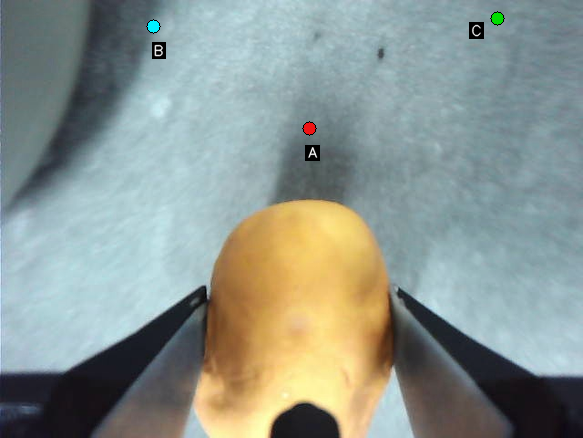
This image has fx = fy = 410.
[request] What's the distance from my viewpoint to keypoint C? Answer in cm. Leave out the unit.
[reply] 14.7
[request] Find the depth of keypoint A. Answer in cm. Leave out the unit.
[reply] 16.1
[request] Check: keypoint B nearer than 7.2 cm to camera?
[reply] No.
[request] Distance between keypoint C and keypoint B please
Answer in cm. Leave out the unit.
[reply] 12.8
